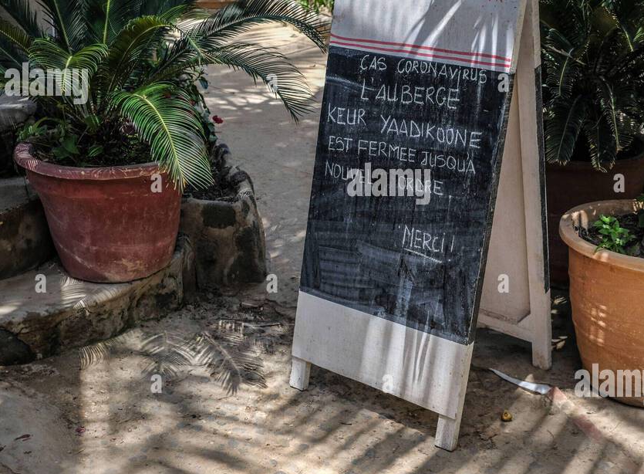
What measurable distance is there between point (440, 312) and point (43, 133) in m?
1.91

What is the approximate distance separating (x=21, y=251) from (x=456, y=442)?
208 cm

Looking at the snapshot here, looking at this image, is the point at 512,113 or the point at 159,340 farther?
the point at 159,340

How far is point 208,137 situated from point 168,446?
1.84m

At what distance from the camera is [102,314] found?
370 centimetres

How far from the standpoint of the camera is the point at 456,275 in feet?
10.0

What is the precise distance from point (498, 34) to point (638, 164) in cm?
152

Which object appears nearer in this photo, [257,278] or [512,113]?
[512,113]

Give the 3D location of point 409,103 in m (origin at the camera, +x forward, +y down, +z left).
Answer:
(3.13, -0.49, -0.32)

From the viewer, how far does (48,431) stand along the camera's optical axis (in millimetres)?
3163

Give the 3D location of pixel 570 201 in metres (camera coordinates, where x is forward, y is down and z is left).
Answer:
(4.10, -0.17, -1.20)

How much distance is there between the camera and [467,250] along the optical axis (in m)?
3.03

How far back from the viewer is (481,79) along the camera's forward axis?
2.97m

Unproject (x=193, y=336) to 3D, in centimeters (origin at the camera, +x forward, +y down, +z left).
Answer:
(387, 44, 56)

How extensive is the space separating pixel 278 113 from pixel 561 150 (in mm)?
3794

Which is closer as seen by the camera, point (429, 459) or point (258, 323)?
point (429, 459)

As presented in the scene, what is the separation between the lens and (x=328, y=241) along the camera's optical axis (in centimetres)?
338

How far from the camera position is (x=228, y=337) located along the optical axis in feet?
12.8

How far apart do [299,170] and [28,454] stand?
318 cm

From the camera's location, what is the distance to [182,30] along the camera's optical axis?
147 inches

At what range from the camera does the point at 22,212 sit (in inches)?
153
